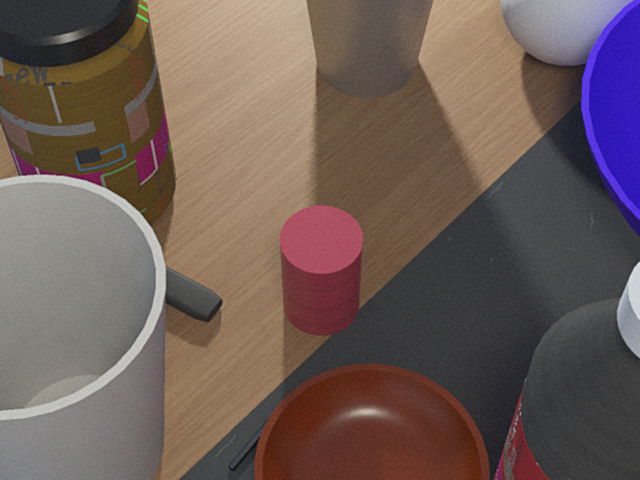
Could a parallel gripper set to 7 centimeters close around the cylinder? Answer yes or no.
Yes.
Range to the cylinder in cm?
43.7
